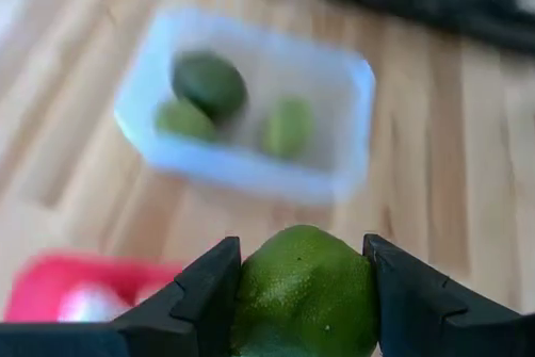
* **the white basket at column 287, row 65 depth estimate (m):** 0.349
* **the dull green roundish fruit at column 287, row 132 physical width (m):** 0.042
